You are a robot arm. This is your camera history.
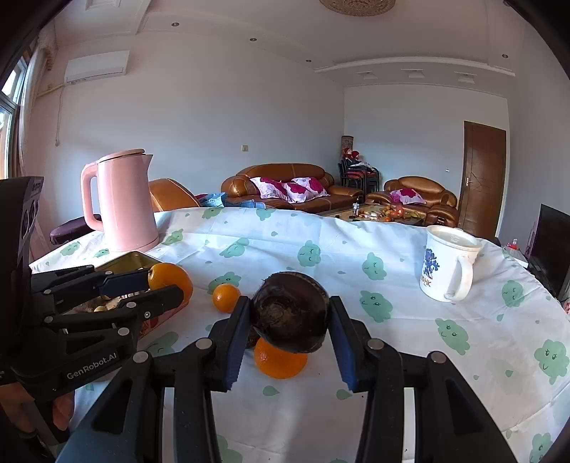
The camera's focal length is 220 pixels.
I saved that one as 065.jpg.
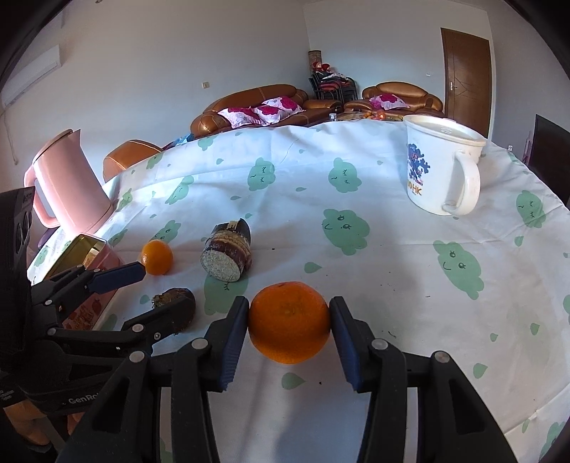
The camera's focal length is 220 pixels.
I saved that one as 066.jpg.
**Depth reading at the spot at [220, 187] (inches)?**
12.0 inches

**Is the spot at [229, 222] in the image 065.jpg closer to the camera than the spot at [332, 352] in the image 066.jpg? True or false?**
false

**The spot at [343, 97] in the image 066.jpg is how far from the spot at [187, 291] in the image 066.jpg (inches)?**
156.8 inches

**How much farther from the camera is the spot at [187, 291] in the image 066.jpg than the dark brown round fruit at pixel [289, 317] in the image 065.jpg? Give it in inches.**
2.1 inches

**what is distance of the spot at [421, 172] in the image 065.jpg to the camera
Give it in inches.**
130.5 inches

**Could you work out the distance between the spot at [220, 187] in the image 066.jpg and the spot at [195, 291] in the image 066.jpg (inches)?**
7.1 inches

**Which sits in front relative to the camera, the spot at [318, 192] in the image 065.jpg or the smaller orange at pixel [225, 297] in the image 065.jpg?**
the smaller orange at pixel [225, 297] in the image 065.jpg

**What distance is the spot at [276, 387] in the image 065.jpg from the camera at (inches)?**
6.3 inches

